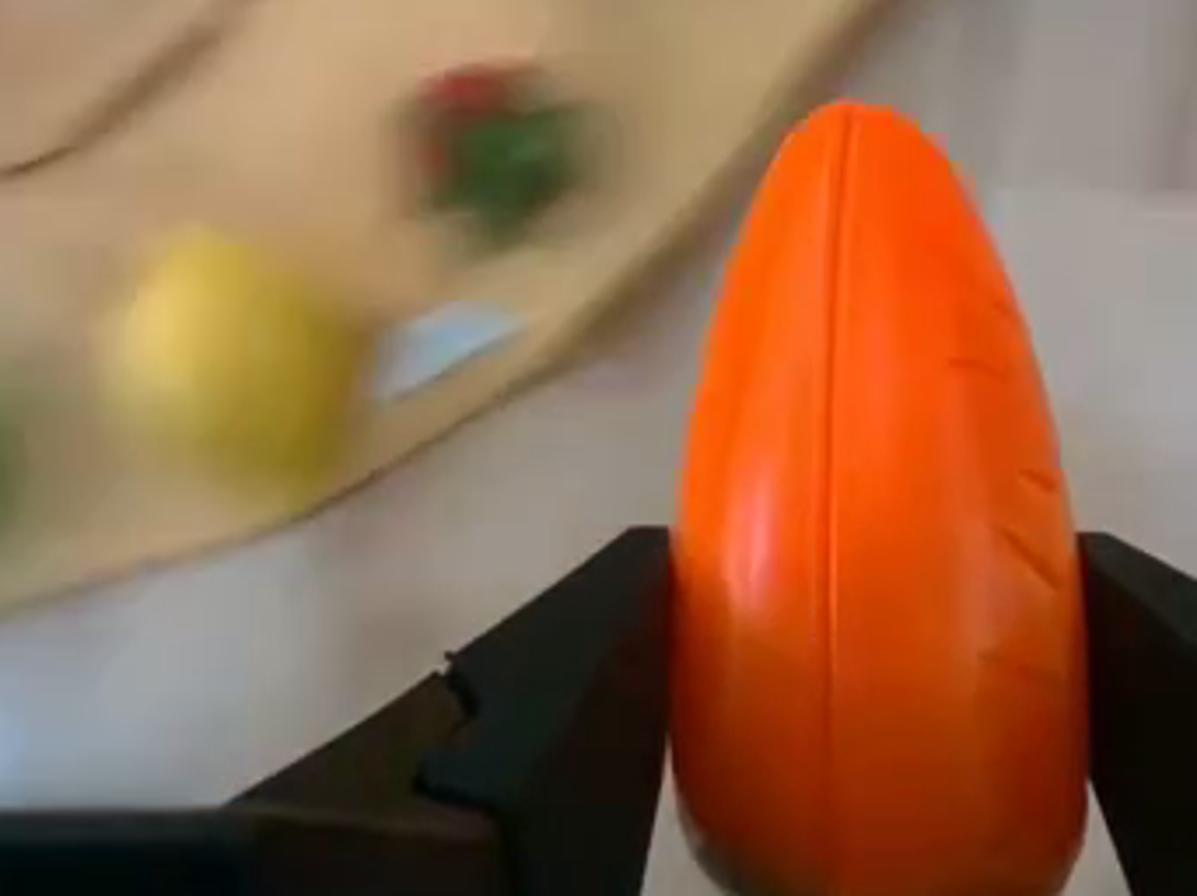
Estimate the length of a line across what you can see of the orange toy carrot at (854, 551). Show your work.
Real size ≈ 3.4 cm
Edges: (673, 551), (1076, 551)
Size in the image = 1076 − 673 = 403 px
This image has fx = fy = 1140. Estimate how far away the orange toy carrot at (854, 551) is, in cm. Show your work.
Depth = focal length × real size / size in the image = 1140 × 3.4 / 403 = 9.6 cm
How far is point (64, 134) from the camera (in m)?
0.278
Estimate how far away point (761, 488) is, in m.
0.094
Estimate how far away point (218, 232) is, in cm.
26.8
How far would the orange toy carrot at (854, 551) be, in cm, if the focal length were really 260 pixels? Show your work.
Depth = focal length × real size / size in the image = 260 × 3.4 / 403 = 2.2 cm
